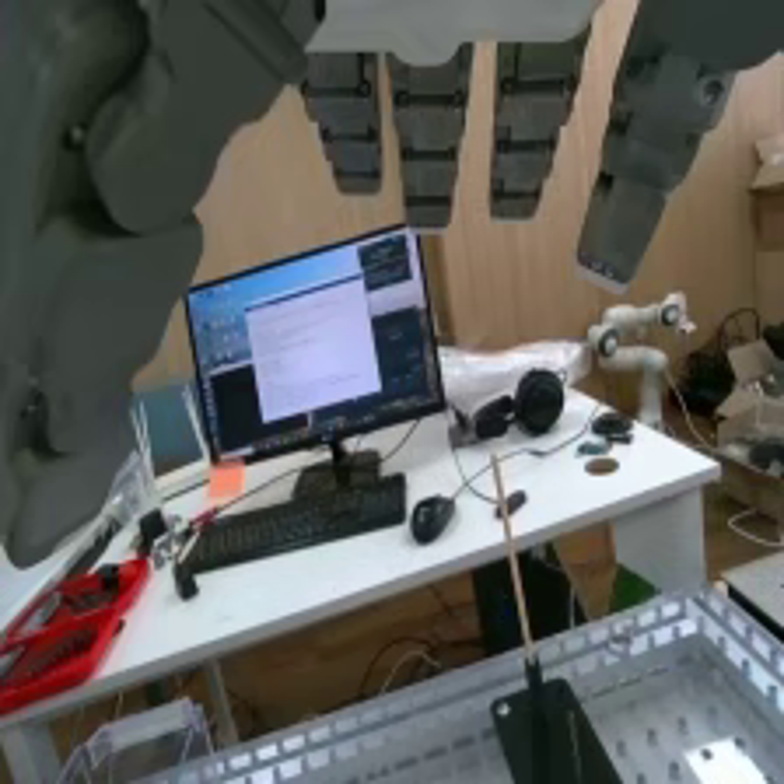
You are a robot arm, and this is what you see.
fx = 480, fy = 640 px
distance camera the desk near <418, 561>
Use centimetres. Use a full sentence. Looking through the camera, the desk near <418, 561> is about 74.5 centimetres away.
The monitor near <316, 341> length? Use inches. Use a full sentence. At full length, the monitor near <316, 341> measures close to 20.4 inches.
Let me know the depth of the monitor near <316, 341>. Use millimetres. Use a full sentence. The monitor near <316, 341> sits 1045 millimetres from the camera.
